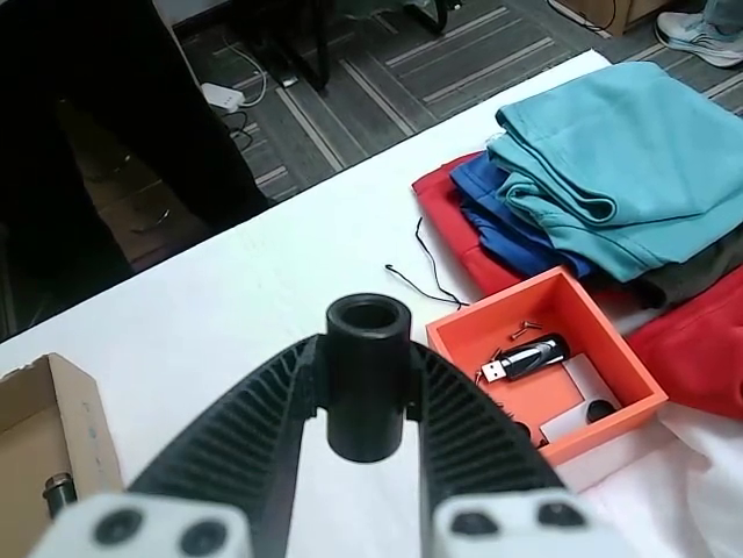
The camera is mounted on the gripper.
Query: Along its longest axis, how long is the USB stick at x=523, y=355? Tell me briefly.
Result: Roughly 5.8cm at its longest.
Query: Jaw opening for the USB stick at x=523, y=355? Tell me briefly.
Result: I'd estimate 1.8cm.
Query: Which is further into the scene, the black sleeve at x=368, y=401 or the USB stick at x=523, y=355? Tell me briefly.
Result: The USB stick is the farther one.
